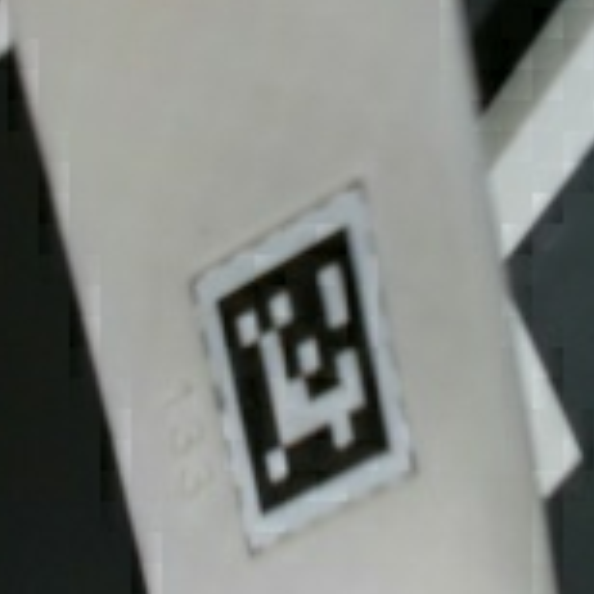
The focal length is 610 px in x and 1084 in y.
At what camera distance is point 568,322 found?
282 millimetres

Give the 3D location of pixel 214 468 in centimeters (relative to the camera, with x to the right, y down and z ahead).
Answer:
(-1.2, 1.4, 8.9)

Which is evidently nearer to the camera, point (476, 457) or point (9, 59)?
point (476, 457)

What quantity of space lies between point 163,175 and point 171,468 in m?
0.02

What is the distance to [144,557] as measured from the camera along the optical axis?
0.299 feet

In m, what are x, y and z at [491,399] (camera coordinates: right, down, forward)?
(0.028, 0.008, 0.090)

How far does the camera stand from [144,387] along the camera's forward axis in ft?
0.28

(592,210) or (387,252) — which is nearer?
(387,252)

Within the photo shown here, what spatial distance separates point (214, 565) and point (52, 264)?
196 millimetres

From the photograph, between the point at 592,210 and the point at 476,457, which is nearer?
the point at 476,457

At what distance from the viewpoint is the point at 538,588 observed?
0.305 feet

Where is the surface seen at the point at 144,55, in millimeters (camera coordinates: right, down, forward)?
(-20, -18, 81)

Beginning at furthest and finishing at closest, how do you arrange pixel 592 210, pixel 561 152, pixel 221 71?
1. pixel 592 210
2. pixel 561 152
3. pixel 221 71

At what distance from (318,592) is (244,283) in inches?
1.14

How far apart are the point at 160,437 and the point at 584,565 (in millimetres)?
279

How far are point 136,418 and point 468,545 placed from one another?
50 millimetres

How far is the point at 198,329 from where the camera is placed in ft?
0.28

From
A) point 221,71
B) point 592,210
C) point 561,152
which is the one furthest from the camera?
point 592,210

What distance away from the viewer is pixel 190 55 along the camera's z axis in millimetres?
81

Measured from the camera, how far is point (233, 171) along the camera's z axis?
0.08 meters

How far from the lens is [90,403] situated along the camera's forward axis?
10.77 inches

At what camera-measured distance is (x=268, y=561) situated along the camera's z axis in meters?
0.09
